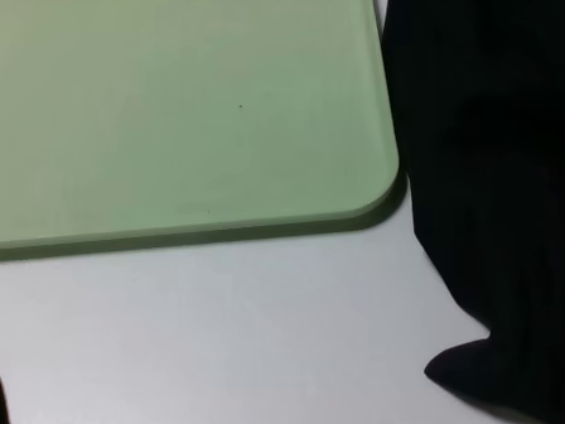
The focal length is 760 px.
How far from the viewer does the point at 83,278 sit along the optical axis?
39.7 cm

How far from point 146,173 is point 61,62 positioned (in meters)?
0.105

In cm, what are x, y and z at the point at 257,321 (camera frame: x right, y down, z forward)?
(-1.2, 5.4, 37.6)

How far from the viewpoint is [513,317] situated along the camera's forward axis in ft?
1.134

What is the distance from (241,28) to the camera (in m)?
0.481

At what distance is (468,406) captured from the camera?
0.346 meters

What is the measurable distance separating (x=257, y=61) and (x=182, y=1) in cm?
7.3

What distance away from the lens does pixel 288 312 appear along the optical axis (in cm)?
37.8

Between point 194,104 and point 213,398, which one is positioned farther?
point 194,104

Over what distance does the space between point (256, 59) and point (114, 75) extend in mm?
87

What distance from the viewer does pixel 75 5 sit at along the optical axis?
503 millimetres

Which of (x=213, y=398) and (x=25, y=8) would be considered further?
(x=25, y=8)

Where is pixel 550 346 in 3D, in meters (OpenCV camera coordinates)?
(0.119, 0.060, 0.341)

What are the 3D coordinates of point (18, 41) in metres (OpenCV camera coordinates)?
(-0.166, -0.107, 0.489)

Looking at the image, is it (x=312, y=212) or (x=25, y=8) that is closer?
(x=312, y=212)

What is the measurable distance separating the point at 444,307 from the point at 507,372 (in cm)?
4.7

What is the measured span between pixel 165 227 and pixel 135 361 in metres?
0.070

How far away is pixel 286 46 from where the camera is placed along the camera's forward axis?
1.544ft

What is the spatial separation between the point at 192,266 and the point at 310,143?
0.321 feet

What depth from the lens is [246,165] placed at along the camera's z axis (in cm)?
42.5

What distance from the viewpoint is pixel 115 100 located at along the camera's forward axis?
0.458 m
